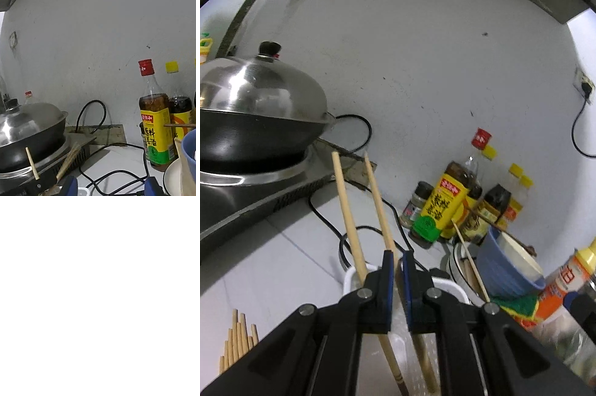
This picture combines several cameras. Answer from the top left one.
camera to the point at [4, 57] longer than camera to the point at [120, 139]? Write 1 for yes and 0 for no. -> 1
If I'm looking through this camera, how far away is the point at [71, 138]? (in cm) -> 53
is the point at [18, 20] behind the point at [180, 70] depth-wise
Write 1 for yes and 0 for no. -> 1
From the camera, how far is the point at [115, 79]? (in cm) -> 55
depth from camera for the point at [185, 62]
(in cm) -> 39
